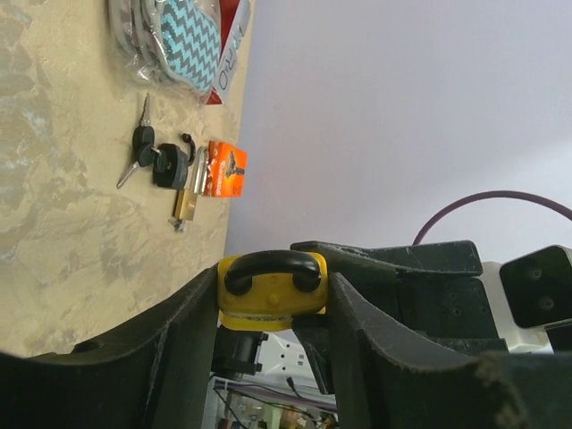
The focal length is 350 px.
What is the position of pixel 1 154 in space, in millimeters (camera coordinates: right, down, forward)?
(-201, -44, 239)

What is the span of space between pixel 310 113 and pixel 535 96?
0.484 m

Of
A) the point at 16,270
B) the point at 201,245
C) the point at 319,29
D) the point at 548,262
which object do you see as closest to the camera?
the point at 548,262

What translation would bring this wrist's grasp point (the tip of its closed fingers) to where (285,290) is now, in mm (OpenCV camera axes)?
(6, 6, -3)

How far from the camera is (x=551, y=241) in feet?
2.508

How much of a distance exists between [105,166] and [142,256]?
143 millimetres

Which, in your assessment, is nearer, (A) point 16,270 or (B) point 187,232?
(A) point 16,270

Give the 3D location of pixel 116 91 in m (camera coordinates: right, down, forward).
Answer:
(-0.176, -0.126, 0.346)

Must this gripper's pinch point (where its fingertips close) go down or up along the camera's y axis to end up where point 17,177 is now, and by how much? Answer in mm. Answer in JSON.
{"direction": "up", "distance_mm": 54}

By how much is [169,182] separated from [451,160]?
0.618m

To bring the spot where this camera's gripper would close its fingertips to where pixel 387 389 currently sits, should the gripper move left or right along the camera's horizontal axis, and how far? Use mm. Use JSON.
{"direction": "right", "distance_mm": 22}

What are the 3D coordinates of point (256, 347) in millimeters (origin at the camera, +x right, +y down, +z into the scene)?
(-55, 206, 552)

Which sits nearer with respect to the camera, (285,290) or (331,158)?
(285,290)

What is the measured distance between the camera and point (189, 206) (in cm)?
53.6

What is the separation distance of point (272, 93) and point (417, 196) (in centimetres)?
41.1

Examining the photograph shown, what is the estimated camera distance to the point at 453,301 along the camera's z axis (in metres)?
0.205

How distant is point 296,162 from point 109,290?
52.7cm

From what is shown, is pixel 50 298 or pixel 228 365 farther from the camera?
pixel 228 365

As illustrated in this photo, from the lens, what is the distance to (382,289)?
0.202 meters

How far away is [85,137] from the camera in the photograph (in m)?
0.315

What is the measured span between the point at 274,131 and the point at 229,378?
53.4 cm

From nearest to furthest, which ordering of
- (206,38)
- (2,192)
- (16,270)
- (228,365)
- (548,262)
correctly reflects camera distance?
1. (548,262)
2. (2,192)
3. (16,270)
4. (206,38)
5. (228,365)

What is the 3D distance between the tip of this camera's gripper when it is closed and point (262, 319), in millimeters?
20

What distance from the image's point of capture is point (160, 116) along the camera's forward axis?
43.6cm

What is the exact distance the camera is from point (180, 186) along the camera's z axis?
1.527 ft

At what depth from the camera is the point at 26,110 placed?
0.827 ft

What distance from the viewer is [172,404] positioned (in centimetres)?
8.7
